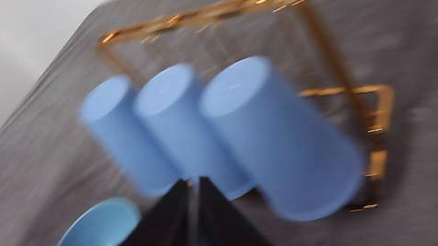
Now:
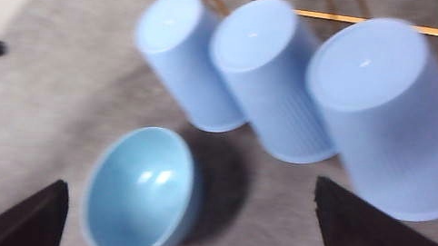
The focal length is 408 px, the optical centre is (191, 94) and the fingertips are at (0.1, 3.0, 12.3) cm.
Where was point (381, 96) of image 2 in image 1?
[245, 99]
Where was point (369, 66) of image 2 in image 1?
[238, 87]
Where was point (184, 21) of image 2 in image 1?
[116, 93]
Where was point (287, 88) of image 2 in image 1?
[196, 122]
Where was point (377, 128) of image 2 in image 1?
[248, 122]
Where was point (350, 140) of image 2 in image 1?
[238, 142]
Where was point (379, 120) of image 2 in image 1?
[246, 115]
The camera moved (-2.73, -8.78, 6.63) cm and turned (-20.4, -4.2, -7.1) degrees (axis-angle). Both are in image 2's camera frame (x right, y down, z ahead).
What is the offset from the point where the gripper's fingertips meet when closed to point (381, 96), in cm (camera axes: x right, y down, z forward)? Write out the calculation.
Same point in image 1: (245, 99)
Lens distortion: small
With the camera's turn undone = (245, 99) rotated by (20.4, 4.2, 7.1) degrees = (289, -43)
Parallax in y = -43 - 96 = -139 px
Pixels from centre = -43 - 94 = -137 px
Depth = (focal length · move down - pixels from centre · move ahead) / parallax = (408 · (-8.78) - (-137) · 6.63) / (-139) = (-3582.24 - (-908.31)) / (-139) = -2673.93 / (-139) = 19.2 cm
Right of the camera = (x - centre x) · depth / focal length = (381 - 191) · 19.2 / 408 = 8.9 cm
Down from the camera = (y - centre y) · depth / focal length = (96 - 94) · 19.2 / 408 = 0.1 cm
Offset = (right, down, depth) - fingertips = (8.9, 0.1, 19.2) - (0.1, 3.0, 12.3) = (8.8, -2.9, 6.9) cm
Between the fingers? no
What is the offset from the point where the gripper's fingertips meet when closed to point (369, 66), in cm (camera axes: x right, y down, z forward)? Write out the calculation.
Same point in image 1: (238, 87)
Lens distortion: small
With the camera's turn undone = (238, 87) rotated by (20.4, 4.2, 7.1) degrees = (283, -58)
Parallax in y = -58 - 66 = -124 px
Pixels from centre = -58 - 94 = -152 px
Depth = (focal length · move down - pixels from centre · move ahead) / parallax = (408 · (-8.78) - (-152) · 6.63) / (-124) = (-3582.24 - (-1007.76)) / (-124) = -2574.48 / (-124) = 20.8 cm
Right of the camera = (x - centre x) · depth / focal length = (369 - 191) · 20.8 / 408 = 9.1 cm
Down from the camera = (y - centre y) · depth / focal length = (66 - 94) · 20.8 / 408 = -1.4 cm
Offset = (right, down, depth) - fingertips = (9.1, -1.4, 20.8) - (0.1, 3.0, 12.3) = (9.0, -4.4, 8.5) cm
Between the fingers? no
